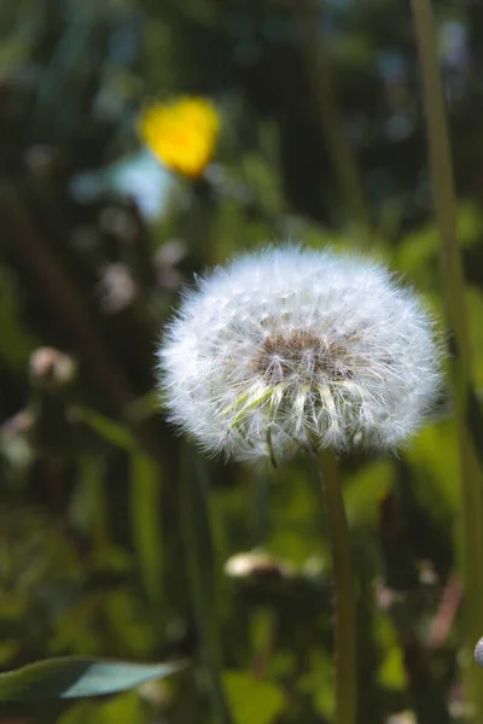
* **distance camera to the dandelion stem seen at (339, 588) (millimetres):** 249
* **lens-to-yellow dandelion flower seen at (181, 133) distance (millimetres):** 525
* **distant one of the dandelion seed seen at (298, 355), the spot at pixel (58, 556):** spot at pixel (58, 556)
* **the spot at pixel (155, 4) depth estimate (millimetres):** 623
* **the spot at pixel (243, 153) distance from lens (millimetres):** 605
